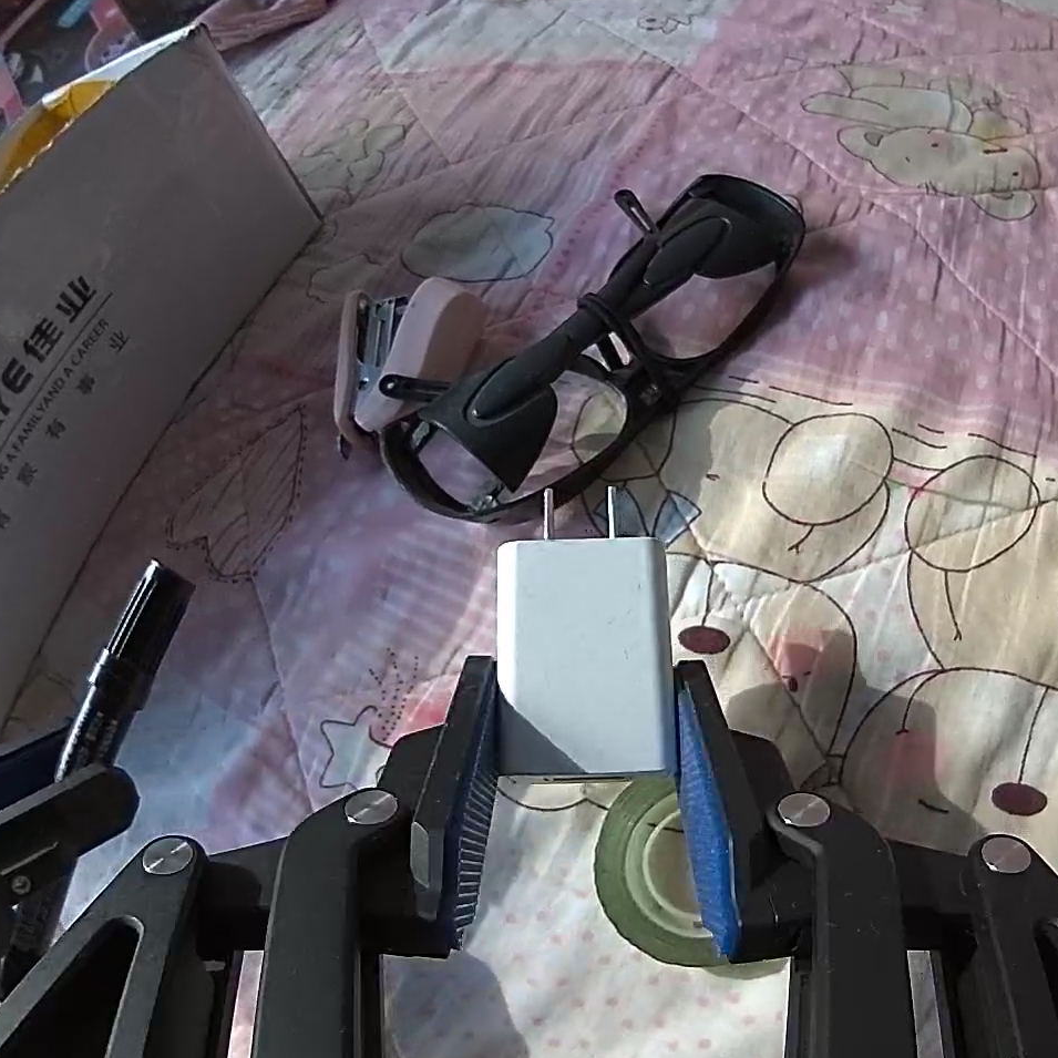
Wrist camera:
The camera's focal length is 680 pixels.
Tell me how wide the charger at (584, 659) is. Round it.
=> 3 cm.
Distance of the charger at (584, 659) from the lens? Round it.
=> 11 cm.
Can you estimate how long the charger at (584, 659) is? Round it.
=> 4 cm.
